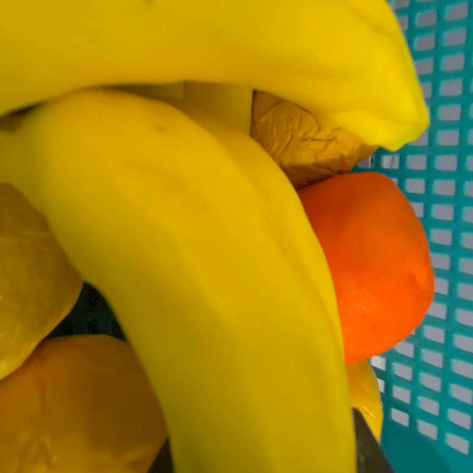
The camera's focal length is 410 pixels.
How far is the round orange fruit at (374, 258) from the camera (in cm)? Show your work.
Physical size ≈ 6.3 cm
Edge pixels: (350, 175), (399, 342)
Size in the image = √((399 − 350)² + (342 − 175)²) = 174 px
Distance = focal length × physical size ÷ size in the image = 410 × 6.3 ÷ 174 = 14.8 cm
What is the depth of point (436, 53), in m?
0.187
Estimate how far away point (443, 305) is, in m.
0.189
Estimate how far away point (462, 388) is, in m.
0.182
